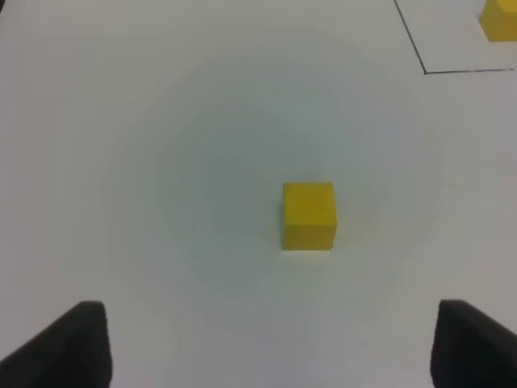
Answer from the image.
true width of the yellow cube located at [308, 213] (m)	0.040
